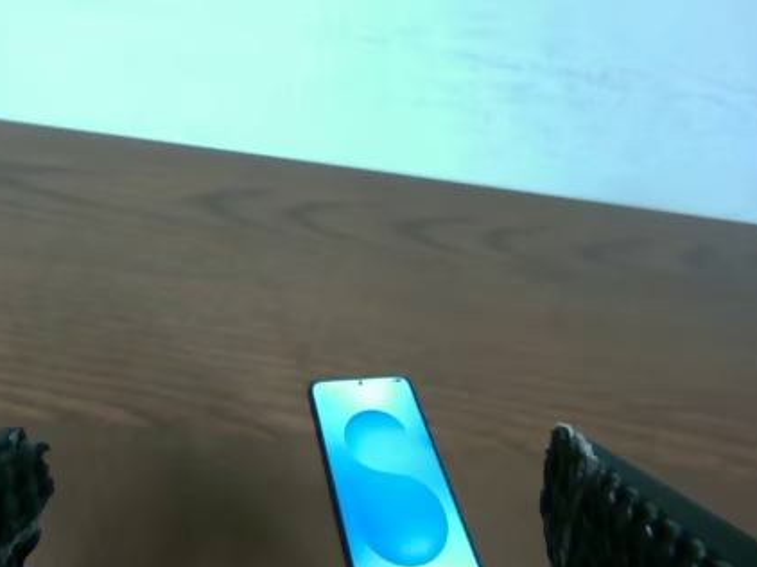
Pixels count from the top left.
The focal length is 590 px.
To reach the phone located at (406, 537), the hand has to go right.
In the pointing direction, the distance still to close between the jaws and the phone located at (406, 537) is 15.9 cm.
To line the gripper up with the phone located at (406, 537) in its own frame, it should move 6.1 cm right and 21.6 cm down.
